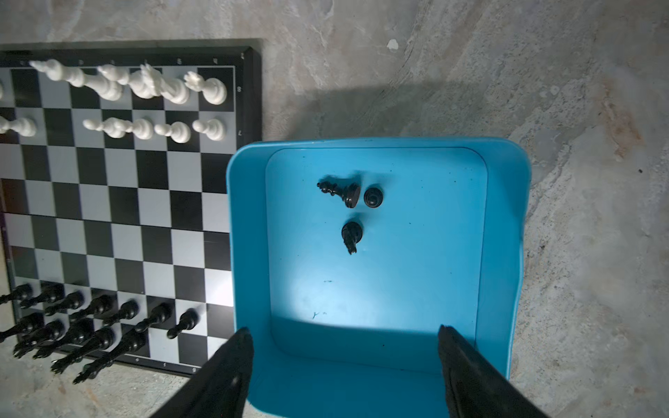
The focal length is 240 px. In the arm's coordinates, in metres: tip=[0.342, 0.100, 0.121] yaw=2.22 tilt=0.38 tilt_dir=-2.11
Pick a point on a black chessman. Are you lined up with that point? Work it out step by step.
Black chessman: pixel (351, 232)
Spot straight below the gripper: (360, 252)
Offset right in the image ≈ -0.005 m
Offset up in the image ≈ 0.020 m
Image right, in the arm's axes = (cos(yaw), sin(yaw)) = (cos(2.22), sin(2.22)) = (-0.605, 0.797)
Image up, in the arm's axes = (-sin(yaw), cos(yaw)) = (-0.797, -0.605)
Move = offset right * image right + offset up * image up = -0.005 * (-0.605, 0.797) + 0.020 * (-0.797, -0.605) = (-0.013, -0.016) m
Target = tip + move = (0.342, 0.100) + (-0.013, -0.016) = (0.329, 0.084) m
Length of the move = sqrt((-0.013)^2 + (-0.016)^2) = 0.021 m
Lined up (within 0.02 m)? 0.021 >= 0.02, so no
